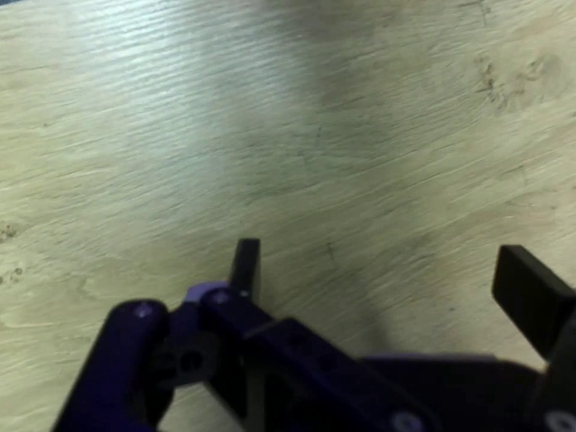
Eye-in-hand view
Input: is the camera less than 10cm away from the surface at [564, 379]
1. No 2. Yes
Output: 2. Yes
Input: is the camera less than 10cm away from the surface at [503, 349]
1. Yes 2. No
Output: 2. No
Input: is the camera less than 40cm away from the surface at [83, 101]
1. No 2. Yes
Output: 2. Yes
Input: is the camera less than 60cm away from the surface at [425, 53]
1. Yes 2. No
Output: 1. Yes
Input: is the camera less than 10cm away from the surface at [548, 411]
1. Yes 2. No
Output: 1. Yes
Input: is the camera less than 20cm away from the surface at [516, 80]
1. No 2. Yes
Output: 1. No
